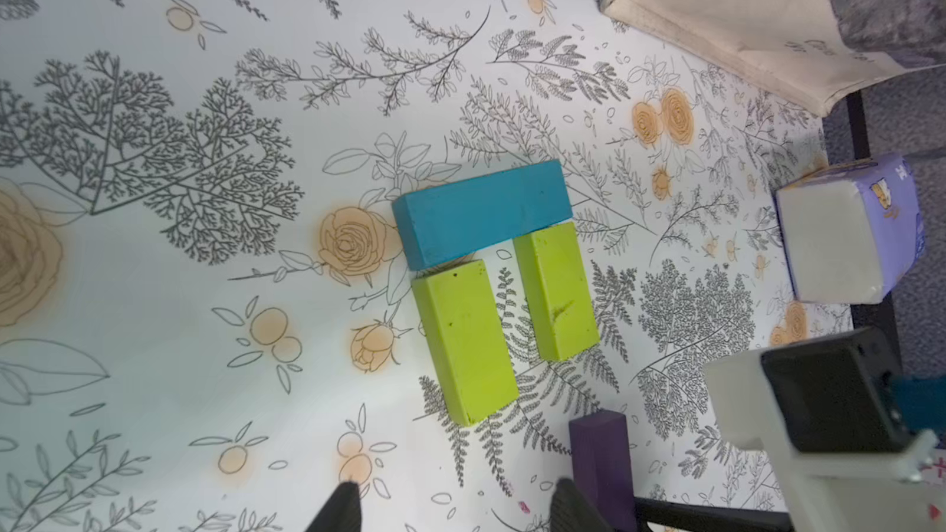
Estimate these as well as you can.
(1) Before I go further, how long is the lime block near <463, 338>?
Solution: Approximately 6.0 centimeters.
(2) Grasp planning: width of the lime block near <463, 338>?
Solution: Approximately 3.3 centimeters.
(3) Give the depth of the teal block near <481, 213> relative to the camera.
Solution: Approximately 17.4 centimeters.
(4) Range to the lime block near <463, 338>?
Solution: Approximately 16.3 centimeters.
